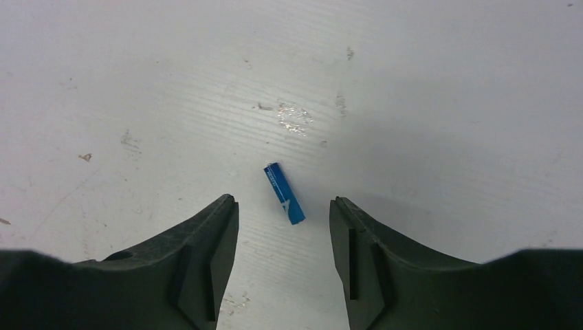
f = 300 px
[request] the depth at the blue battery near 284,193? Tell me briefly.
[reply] Roughly 19.9 cm from the viewpoint.
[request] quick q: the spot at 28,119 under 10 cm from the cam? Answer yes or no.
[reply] no
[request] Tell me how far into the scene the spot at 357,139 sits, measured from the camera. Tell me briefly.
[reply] 19.4 cm or so.
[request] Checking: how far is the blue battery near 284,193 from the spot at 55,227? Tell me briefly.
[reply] Approximately 18.4 cm.
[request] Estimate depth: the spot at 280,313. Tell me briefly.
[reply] Approximately 20.8 cm.
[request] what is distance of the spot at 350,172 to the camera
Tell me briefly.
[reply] Maybe 19.6 cm.
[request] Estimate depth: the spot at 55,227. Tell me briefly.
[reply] Roughly 22.9 cm.
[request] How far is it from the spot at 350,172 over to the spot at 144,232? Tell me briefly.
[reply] It comes to 15.5 cm.
